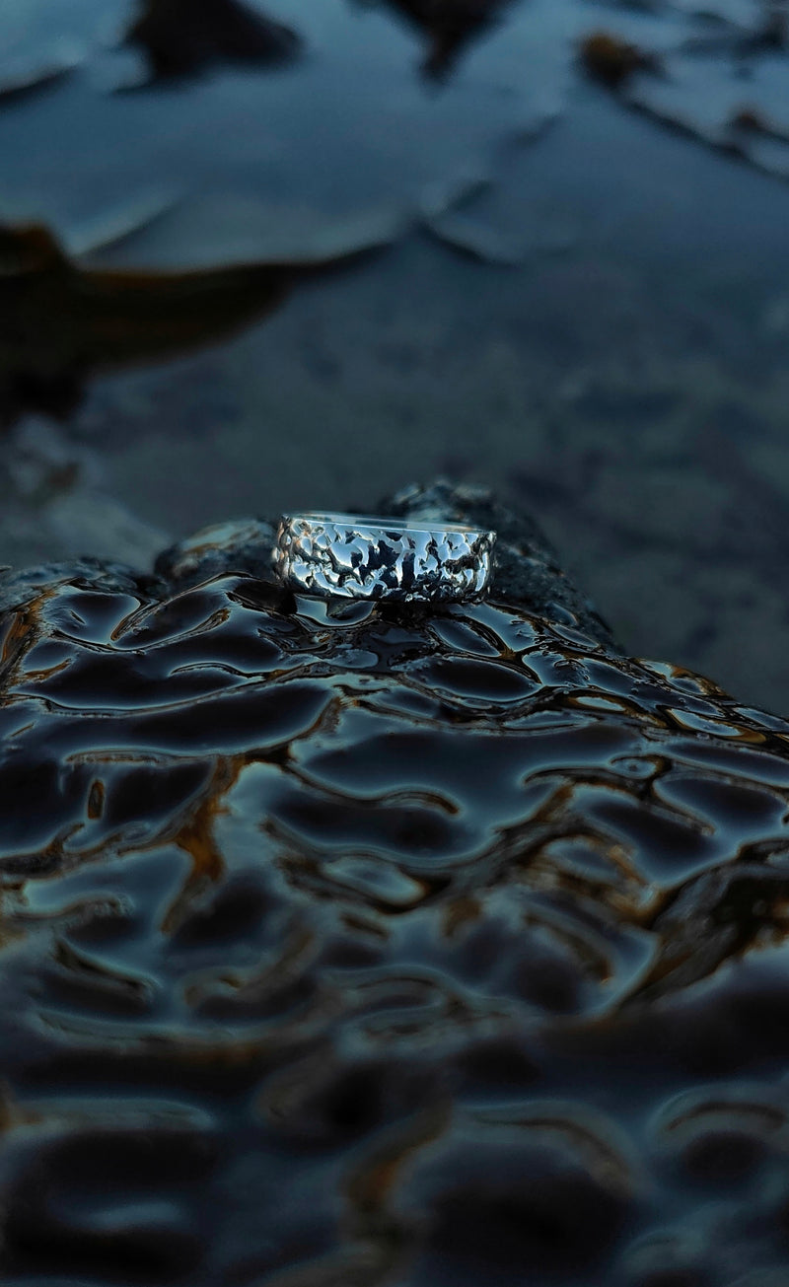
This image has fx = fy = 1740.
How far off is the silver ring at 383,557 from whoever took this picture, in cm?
16.8

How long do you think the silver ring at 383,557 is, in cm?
2.1

